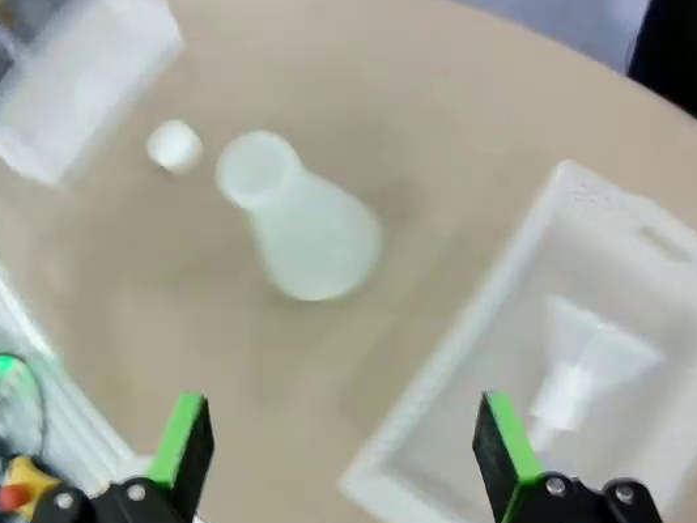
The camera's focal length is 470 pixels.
depth reading for point (110,250) (m): 0.489
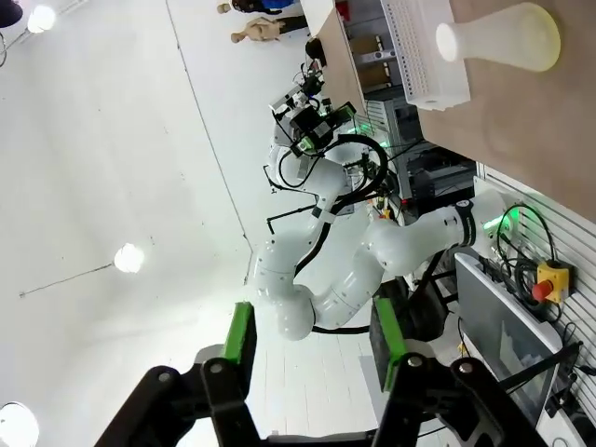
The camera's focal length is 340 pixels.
depth reading for point (453,181) (m): 2.041
